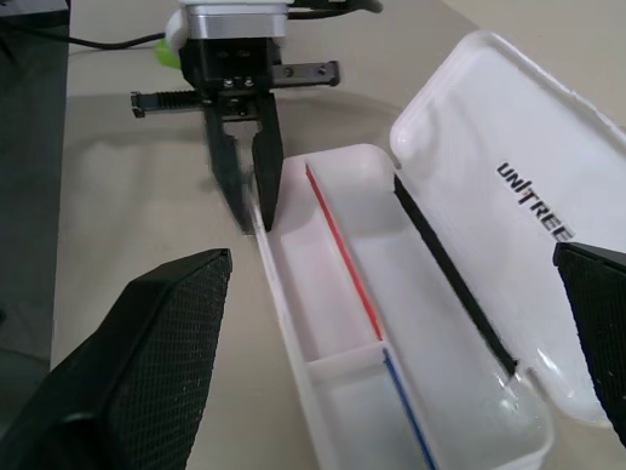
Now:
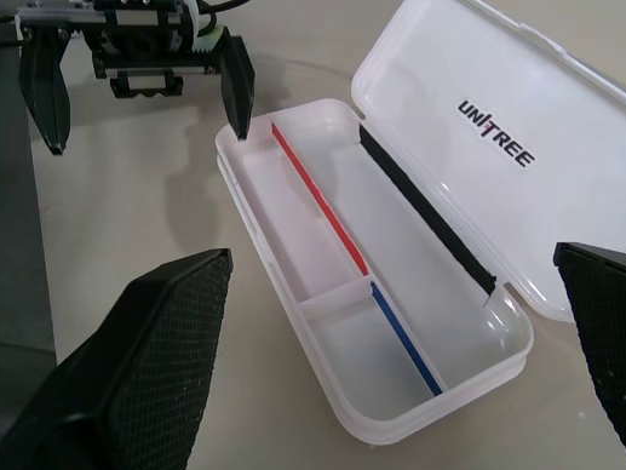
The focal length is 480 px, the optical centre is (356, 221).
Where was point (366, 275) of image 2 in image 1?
[380, 340]
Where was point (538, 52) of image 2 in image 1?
[587, 122]
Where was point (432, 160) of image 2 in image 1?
[464, 222]
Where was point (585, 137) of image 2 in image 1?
out of view
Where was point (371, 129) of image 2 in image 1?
[405, 180]
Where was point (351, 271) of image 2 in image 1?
[366, 334]
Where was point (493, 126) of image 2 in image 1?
[532, 194]
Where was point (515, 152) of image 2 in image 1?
[552, 225]
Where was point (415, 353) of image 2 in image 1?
[421, 436]
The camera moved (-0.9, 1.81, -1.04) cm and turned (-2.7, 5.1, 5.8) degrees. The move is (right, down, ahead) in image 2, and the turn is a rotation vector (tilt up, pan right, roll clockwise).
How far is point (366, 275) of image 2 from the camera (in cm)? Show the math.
In image 1: (380, 340)
Lens distortion: small
Without the rotation = (380, 340) rotated by (2.7, -5.1, -5.8) degrees = (348, 315)
Disparity in y = 315 - 275 = 40 px
Pixels from centre = 315 - 221 = 94 px
Depth = (focal length · move down - pixels from centre · move ahead) / disparity = (480 · 1.81 - 94 · (-1.04)) / 40 = (868.8 - (-97.76)) / 40 = 966.56 / 40 = 24.2 cm
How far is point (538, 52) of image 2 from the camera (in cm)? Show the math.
In image 1: (587, 122)
Lens distortion: small
Without the rotation = (587, 122) rotated by (2.7, -5.1, -5.8) degrees = (527, 82)
Disparity in y = 82 - 52 = 30 px
Pixels from centre = 82 - 221 = -139 px
Depth = (focal length · move down - pixels from centre · move ahead) / disparity = (480 · 1.81 - (-139) · (-1.04)) / 30 = (868.8 - 144.56) / 30 = 724.24 / 30 = 24.1 cm
